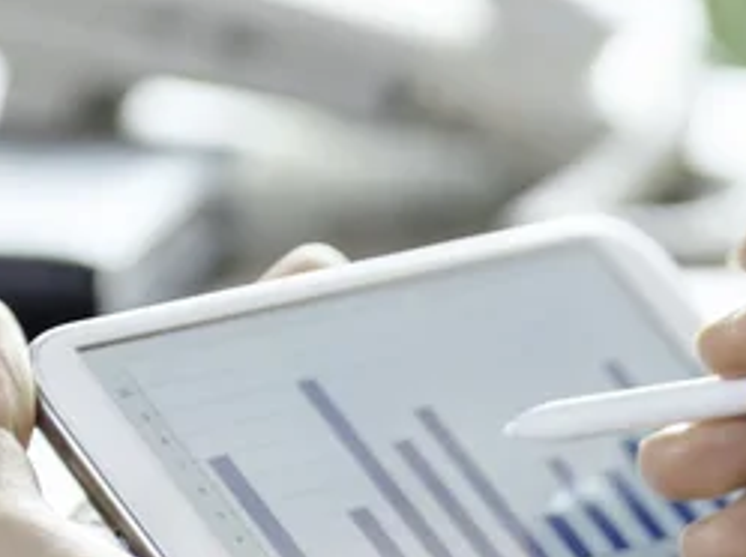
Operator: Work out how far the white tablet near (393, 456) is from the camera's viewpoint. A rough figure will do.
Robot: It's about 0.75 metres away.
